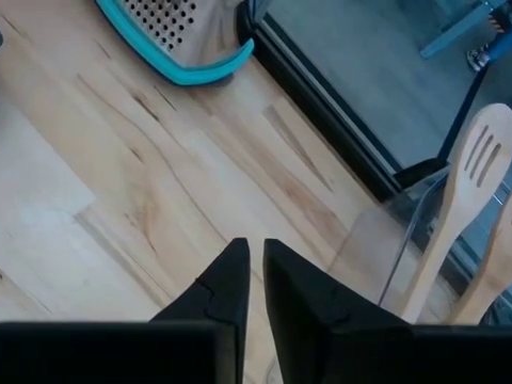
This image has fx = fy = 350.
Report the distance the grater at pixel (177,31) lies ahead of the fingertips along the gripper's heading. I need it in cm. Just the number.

18

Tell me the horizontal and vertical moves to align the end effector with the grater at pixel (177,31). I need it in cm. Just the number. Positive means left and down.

[+5, -8]

